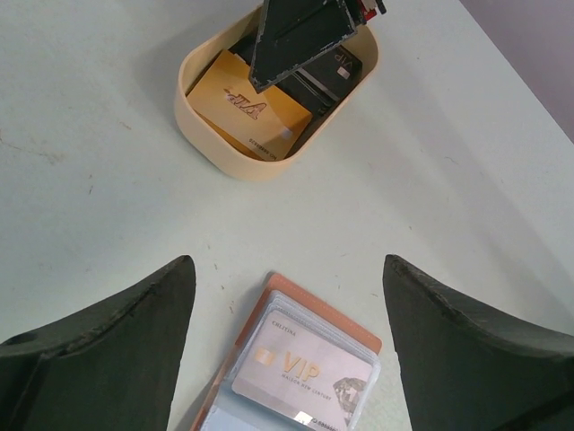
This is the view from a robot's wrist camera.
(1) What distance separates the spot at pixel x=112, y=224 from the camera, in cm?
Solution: 25.3 cm
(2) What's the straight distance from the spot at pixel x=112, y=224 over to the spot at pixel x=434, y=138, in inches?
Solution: 12.4 in
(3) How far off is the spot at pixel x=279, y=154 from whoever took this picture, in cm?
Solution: 29.8 cm
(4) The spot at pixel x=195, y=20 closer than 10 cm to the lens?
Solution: Nope
